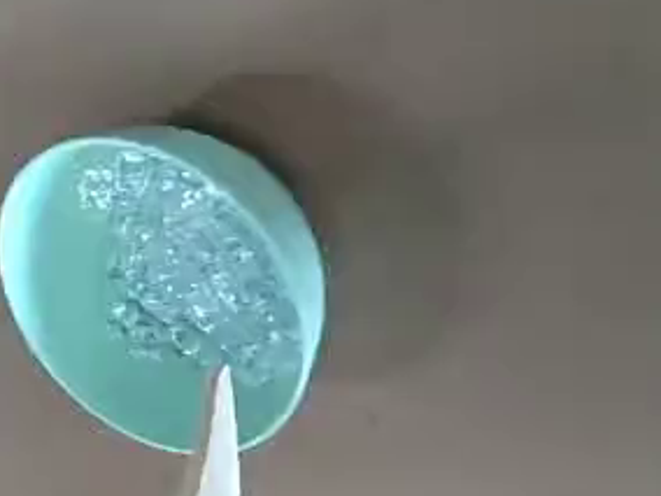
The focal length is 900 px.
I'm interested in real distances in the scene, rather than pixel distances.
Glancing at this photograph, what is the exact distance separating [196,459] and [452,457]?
39.4 cm

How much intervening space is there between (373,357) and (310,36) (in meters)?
0.200

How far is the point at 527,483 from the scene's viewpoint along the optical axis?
1.848ft

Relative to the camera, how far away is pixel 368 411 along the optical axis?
0.585 m

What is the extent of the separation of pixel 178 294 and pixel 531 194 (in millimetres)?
214

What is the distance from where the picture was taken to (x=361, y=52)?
0.479m

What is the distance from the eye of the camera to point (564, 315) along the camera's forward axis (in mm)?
502

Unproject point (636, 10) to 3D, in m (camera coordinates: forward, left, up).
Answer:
(0.422, -0.135, 0.105)

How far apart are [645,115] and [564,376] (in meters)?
0.156

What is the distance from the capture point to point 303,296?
1.458ft

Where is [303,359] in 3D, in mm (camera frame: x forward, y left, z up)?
(453, 14, -57)

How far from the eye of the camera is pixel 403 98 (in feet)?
1.581

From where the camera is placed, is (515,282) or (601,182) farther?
(515,282)

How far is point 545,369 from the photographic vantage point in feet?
1.713

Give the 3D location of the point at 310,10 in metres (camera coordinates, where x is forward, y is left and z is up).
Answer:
(0.479, 0.011, 0.123)

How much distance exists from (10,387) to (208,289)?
28.3 centimetres

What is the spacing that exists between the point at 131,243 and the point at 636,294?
0.285 m

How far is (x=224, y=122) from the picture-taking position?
0.528 meters

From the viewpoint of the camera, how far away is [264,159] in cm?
53.0
